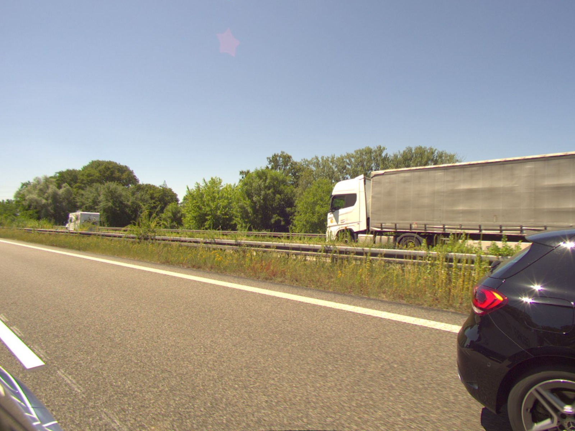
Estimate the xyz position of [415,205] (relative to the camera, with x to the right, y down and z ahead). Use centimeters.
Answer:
(577, -41, 1591)

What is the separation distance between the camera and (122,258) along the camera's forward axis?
14369 millimetres

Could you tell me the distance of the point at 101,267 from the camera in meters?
11.8

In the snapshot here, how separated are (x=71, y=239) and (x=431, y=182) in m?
20.0

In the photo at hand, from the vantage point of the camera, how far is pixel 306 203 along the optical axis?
136 feet

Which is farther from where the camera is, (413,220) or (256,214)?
(256,214)

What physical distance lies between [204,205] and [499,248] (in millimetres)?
47278

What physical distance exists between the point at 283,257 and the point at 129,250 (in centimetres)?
799

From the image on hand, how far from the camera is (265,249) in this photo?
10865 millimetres

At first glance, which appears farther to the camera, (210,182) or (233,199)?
(210,182)

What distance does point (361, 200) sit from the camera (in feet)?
58.5

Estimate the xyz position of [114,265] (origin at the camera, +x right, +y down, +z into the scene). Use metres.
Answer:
(-5.73, 1.60, 12.20)

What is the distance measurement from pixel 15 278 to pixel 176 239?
5479mm

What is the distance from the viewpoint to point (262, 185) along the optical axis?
48.4 m

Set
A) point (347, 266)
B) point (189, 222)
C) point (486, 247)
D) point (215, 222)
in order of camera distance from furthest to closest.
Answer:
point (189, 222) → point (215, 222) → point (486, 247) → point (347, 266)

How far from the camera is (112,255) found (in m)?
15.4

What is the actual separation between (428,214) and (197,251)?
9.81m

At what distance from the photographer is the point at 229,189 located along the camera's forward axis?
5622 centimetres

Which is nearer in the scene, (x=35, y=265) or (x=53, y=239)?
(x=35, y=265)

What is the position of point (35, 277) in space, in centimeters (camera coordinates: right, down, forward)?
(-666, 158, 983)

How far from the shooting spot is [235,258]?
11342 millimetres

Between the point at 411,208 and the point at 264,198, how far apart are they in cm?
3286

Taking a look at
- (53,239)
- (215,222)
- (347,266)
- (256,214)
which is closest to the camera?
(347,266)
